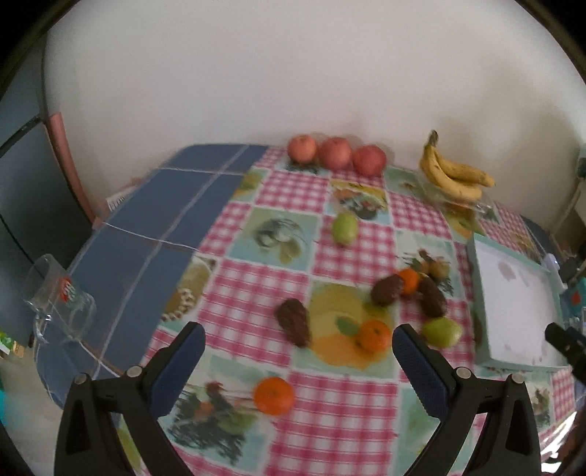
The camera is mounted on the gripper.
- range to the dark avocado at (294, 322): 0.22 metres
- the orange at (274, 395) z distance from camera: 0.17 metres
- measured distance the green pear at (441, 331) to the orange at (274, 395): 0.19 metres
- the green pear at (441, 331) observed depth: 0.21 metres
